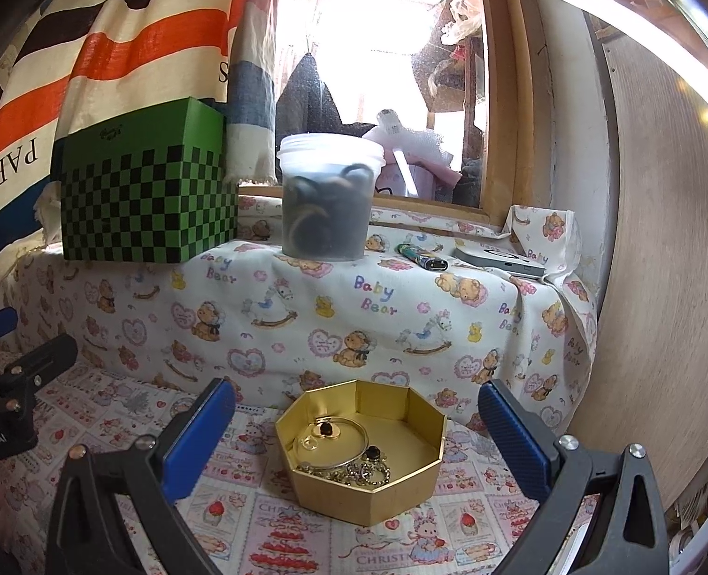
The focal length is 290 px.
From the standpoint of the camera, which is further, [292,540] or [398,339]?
[398,339]

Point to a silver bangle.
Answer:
(346, 443)

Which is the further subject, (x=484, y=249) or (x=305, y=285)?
(x=484, y=249)

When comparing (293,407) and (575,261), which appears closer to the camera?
(293,407)

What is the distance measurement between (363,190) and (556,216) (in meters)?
0.219

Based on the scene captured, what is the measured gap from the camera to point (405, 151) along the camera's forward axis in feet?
1.237

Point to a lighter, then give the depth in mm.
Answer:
(423, 259), 243 mm

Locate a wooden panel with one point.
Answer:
(665, 263)

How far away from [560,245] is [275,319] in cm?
29.9

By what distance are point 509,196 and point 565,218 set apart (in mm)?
120

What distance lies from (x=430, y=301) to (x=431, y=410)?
86mm

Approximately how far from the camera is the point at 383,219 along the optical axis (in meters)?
0.315

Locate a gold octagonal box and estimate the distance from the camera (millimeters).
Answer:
[407, 488], 136 millimeters

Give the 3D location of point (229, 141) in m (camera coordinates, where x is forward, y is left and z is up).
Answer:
(0.220, 0.113, 0.133)

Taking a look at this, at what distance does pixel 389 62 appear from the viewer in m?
0.742

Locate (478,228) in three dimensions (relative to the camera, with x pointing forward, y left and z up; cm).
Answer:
(32.5, -15.3, 7.3)

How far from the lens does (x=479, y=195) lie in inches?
14.86

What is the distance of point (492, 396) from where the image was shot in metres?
0.092

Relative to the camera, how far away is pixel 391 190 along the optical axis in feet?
1.283

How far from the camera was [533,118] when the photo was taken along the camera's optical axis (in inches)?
11.17

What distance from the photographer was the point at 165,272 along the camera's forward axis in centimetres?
21.0
